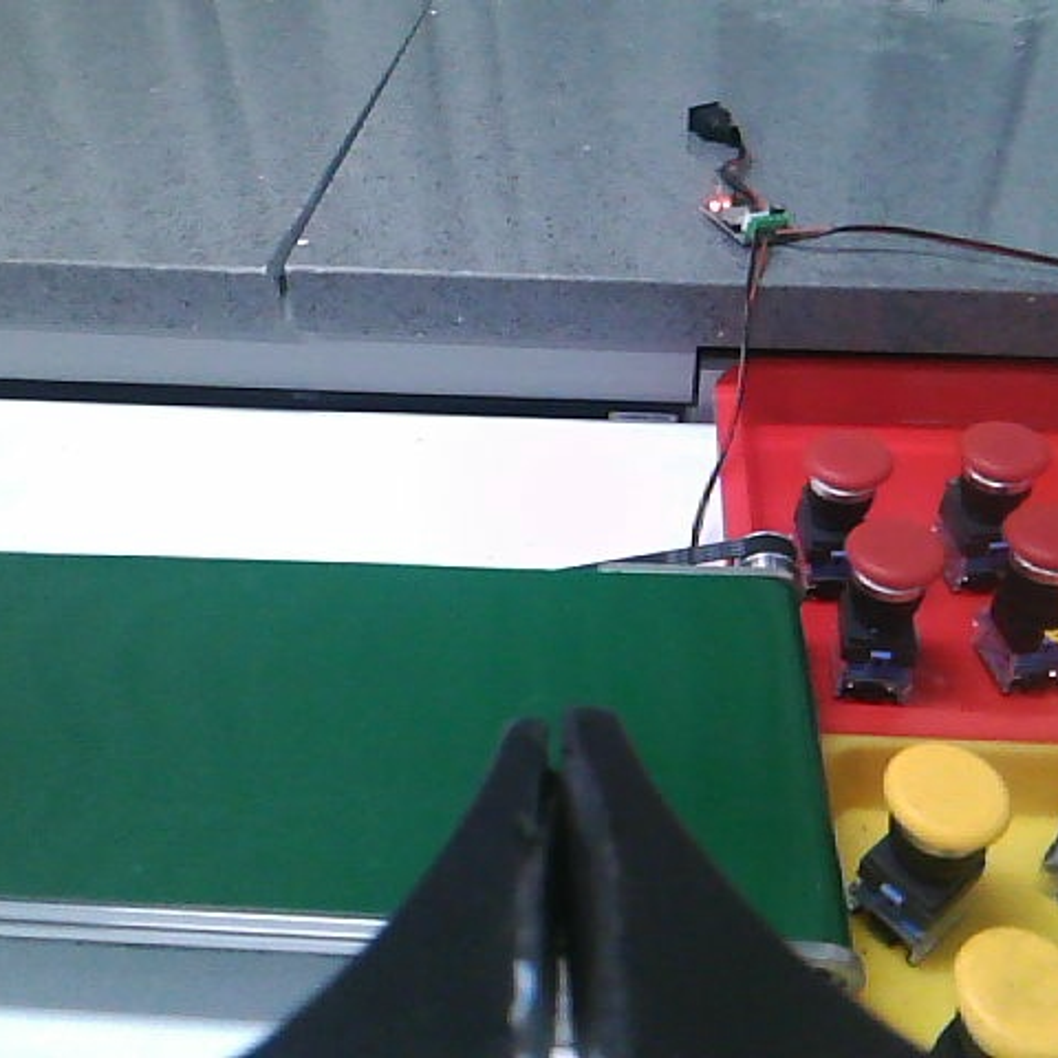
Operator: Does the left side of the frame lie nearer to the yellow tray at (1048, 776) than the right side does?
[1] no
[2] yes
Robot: [1]
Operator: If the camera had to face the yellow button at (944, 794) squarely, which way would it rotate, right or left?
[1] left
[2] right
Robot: [2]
